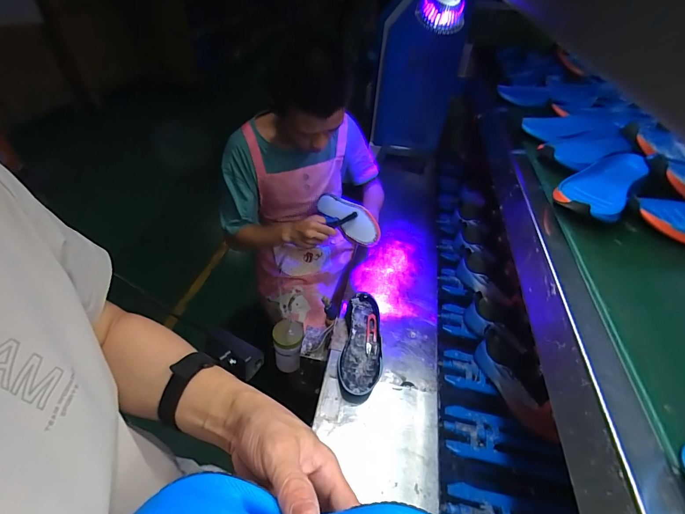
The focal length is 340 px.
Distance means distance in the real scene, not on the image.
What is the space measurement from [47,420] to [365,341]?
62.5cm

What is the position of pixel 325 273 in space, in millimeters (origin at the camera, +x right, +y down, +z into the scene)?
(-54, 53, 1105)

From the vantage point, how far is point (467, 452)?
67.1 centimetres

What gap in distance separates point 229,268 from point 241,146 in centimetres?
144.3

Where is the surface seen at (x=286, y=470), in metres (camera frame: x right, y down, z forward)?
(-0.040, 0.152, 0.243)

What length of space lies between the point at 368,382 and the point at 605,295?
0.45m

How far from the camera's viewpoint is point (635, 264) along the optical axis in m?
0.48

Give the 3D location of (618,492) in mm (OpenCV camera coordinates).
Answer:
(220, 187, 272)

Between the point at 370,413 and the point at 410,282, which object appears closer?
the point at 370,413

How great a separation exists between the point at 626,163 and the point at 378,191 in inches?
25.18

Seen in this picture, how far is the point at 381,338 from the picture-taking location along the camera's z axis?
797 millimetres

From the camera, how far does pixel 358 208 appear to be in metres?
0.86

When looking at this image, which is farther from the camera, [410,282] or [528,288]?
[410,282]

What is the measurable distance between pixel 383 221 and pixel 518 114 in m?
0.47

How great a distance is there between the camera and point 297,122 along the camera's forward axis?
78.5 cm

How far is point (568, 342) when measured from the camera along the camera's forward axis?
373 millimetres

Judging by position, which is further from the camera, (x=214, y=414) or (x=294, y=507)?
(x=214, y=414)

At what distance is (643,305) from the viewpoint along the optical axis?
420mm

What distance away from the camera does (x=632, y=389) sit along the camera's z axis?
32.4 cm

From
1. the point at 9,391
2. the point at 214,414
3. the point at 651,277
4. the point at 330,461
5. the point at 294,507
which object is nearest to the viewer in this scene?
the point at 9,391

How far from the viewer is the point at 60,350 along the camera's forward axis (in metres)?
0.23

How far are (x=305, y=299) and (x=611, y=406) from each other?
83.8cm

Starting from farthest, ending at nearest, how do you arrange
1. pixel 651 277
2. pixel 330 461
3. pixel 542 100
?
1. pixel 542 100
2. pixel 651 277
3. pixel 330 461
